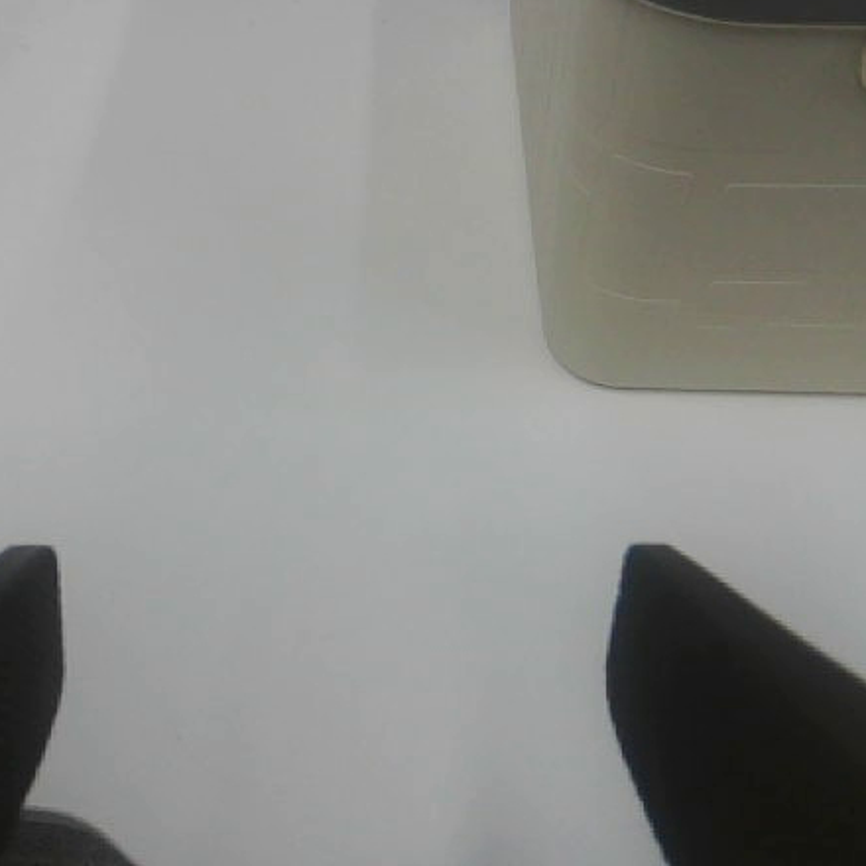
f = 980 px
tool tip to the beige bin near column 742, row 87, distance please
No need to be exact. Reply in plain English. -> From the fingertips, the distance to the beige bin comes to 25 cm.
